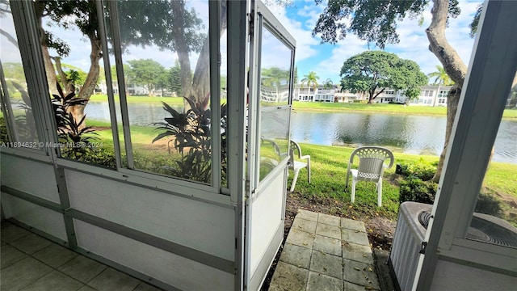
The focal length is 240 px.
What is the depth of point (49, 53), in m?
1.85
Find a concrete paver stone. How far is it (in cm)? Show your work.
Position in the image: (326, 264)
Edges: (311, 258), (342, 271)
Span in the image = √((342 - 311)² + (271 - 258)²) = 34 px
Actual span ≈ 30.0 cm
Depth = focal length × actual span / span in the image = 240 × 30.0 / 34 = 211.8 cm
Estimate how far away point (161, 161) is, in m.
1.68
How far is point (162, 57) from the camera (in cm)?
154.3
